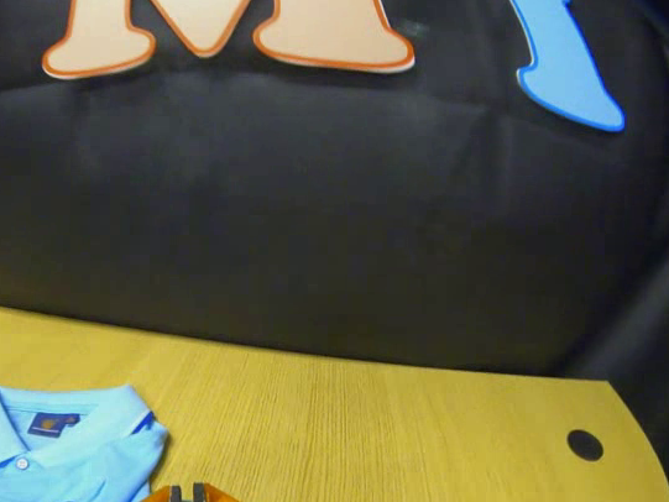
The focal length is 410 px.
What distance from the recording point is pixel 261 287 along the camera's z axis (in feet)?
1.37

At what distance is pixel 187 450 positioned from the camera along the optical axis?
0.26 meters

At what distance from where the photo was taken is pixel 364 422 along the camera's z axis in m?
0.35

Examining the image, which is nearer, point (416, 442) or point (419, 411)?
point (416, 442)

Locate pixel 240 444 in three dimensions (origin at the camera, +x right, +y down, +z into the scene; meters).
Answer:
(-0.068, 0.180, 0.283)

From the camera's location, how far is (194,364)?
0.39 m

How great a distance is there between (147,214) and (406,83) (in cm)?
30.8

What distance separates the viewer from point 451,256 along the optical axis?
421mm

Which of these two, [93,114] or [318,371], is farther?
[318,371]

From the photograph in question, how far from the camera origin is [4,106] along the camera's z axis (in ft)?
1.00

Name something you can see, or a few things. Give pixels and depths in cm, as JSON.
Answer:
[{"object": "wooden table", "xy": [387, 451], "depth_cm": 30.9}]

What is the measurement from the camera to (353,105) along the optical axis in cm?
36.3

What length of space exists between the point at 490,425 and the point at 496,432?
0.01 meters

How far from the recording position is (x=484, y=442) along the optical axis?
340mm

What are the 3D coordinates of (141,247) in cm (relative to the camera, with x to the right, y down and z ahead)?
(-20.4, -0.8, 38.8)

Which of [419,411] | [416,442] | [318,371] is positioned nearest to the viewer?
[416,442]

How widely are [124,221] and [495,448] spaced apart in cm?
46.9

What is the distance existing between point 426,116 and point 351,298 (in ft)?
0.76
